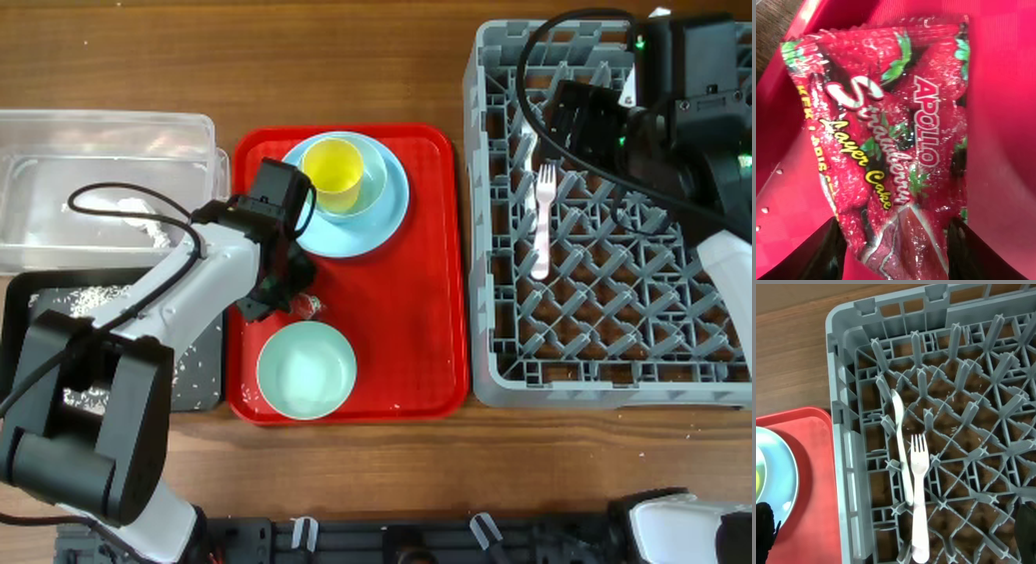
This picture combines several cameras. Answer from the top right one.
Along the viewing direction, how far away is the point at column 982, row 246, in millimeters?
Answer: The camera sees the point at column 982, row 246 at a depth of 69 mm.
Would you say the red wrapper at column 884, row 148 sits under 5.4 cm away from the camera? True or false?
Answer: false
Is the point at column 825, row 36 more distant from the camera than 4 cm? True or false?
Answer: true
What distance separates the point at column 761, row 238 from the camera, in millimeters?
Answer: From the viewpoint of this photo, the point at column 761, row 238 is 108 mm away.
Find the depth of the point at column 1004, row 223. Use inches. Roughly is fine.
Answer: The range from the camera to the point at column 1004, row 223 is 5 in.
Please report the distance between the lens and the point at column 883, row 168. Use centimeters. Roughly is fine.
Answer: The point at column 883, row 168 has a depth from the camera of 8 cm.
